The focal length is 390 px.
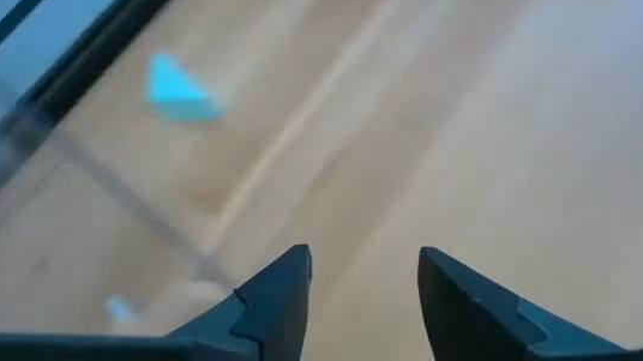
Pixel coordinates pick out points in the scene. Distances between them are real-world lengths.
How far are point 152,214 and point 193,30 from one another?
148mm

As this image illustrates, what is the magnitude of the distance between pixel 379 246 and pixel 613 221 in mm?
153

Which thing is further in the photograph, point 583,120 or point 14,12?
point 14,12

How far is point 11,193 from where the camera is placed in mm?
276

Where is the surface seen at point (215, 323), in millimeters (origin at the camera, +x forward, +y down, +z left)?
(63, 23, 17)

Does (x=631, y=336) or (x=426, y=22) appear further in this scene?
(x=426, y=22)

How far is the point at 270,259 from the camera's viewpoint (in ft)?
0.829

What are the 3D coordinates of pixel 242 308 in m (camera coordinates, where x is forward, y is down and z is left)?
(0.068, 0.023, 0.014)

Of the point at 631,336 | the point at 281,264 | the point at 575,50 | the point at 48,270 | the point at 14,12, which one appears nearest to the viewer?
the point at 281,264

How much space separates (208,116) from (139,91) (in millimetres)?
59

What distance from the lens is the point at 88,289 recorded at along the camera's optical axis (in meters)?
0.252

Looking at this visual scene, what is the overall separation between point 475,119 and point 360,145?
0.083m

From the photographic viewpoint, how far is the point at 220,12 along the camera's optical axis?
31.3 cm

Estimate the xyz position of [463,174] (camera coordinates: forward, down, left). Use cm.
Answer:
(26.2, -0.4, -9.6)

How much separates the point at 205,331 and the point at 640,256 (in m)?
0.286

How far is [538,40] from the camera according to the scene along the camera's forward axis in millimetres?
289

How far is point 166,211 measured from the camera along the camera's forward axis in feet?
0.873

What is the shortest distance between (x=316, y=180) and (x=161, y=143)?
0.381ft

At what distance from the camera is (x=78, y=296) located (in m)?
0.251

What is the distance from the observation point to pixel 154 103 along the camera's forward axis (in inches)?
11.50

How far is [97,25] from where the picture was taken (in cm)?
30.3

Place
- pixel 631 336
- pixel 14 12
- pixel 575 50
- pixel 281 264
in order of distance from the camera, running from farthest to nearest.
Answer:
pixel 14 12, pixel 575 50, pixel 631 336, pixel 281 264

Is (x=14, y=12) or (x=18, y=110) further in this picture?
(x=14, y=12)
